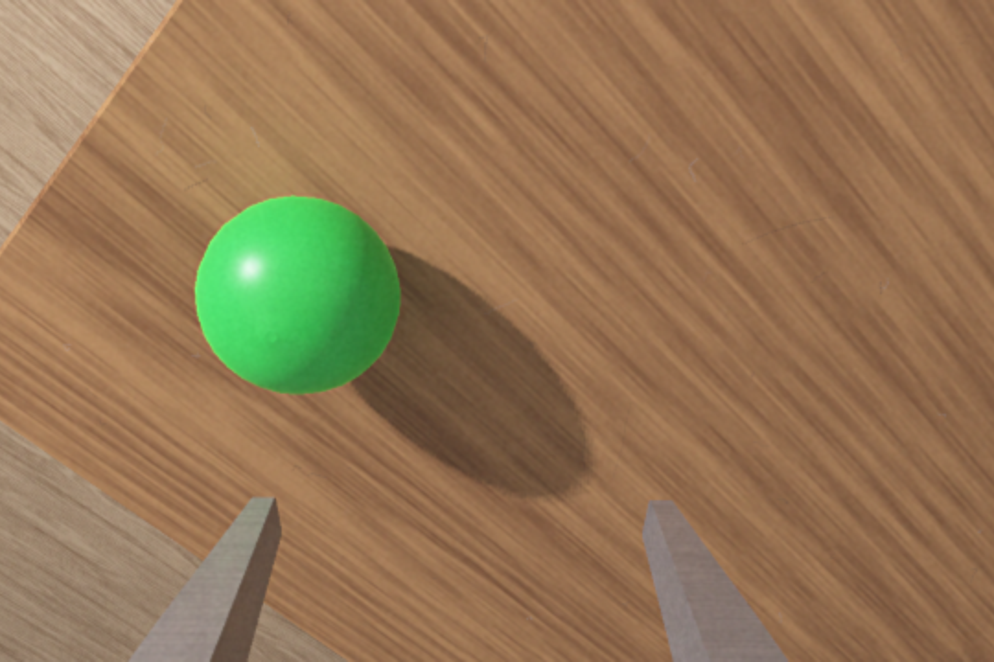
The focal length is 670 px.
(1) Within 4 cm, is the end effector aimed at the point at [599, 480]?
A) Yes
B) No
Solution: B
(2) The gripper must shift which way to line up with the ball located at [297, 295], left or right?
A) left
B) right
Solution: A
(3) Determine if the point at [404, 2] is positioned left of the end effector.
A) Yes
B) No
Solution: A
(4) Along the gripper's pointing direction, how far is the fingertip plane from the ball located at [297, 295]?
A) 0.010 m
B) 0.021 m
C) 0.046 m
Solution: C
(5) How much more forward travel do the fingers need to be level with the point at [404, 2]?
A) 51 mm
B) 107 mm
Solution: B
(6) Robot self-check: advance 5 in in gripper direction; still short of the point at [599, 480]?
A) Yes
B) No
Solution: B
